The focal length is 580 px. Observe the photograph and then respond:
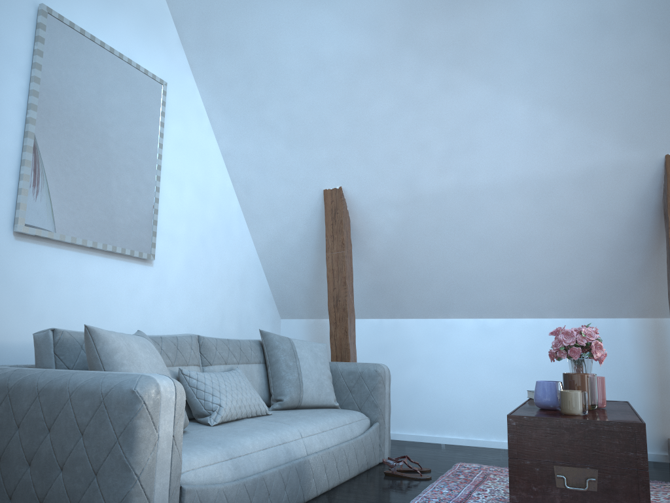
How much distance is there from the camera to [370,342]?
4803mm

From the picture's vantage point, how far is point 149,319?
3622mm

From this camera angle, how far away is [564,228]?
3872mm

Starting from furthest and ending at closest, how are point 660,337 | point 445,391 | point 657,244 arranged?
point 445,391 > point 660,337 > point 657,244

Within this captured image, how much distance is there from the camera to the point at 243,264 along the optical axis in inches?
183

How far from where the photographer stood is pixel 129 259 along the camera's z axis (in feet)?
11.4

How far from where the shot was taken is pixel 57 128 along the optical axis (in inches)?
119

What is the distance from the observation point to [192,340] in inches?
119

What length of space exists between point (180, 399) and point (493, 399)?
3054 millimetres

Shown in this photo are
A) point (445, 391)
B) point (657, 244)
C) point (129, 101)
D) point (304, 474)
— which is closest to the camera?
point (304, 474)

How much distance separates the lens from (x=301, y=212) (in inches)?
176

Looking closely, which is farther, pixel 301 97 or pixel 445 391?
pixel 445 391

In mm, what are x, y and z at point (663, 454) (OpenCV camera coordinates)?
(2189, 1348, 3864)

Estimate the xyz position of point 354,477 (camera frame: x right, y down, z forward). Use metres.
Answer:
(0.11, 1.25, 3.23)

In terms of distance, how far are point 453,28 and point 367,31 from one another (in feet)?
1.73

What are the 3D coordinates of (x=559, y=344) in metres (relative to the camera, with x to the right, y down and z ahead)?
(0.98, 0.40, 2.54)

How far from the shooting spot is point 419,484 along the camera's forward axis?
10.1 feet

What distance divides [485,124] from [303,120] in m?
1.24

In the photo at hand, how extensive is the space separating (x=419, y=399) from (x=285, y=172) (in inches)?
80.7

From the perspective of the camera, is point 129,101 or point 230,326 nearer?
point 129,101

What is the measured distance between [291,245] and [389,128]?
133 cm

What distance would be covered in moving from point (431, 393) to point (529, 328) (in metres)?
0.91

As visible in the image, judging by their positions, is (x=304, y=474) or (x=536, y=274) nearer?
(x=304, y=474)
